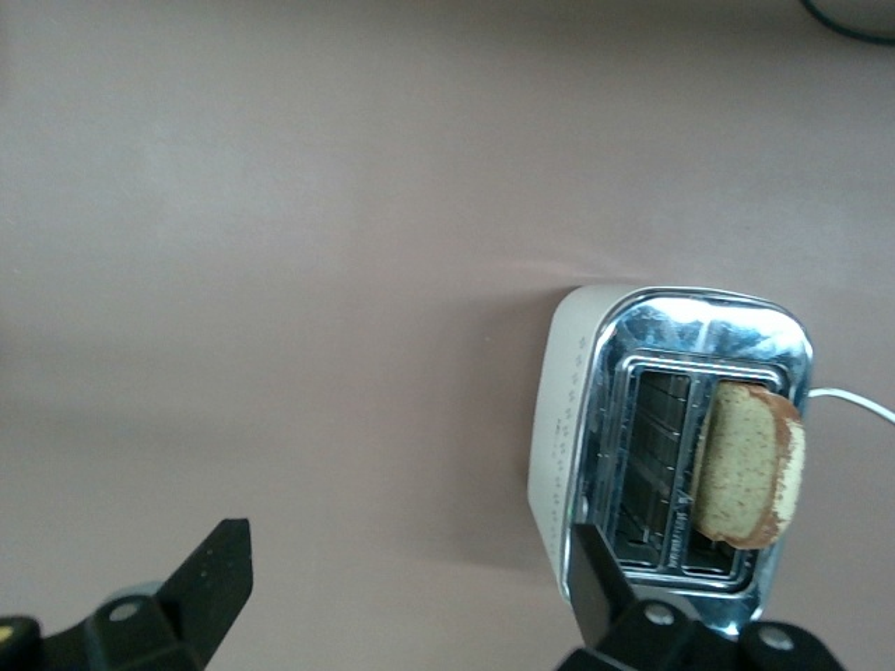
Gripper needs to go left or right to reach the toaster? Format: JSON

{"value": "right"}

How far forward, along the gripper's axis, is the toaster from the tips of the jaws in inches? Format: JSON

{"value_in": 7.7}

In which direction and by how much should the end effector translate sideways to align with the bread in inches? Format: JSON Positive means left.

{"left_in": -7.9}

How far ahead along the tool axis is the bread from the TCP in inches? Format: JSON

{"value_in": 6.7}

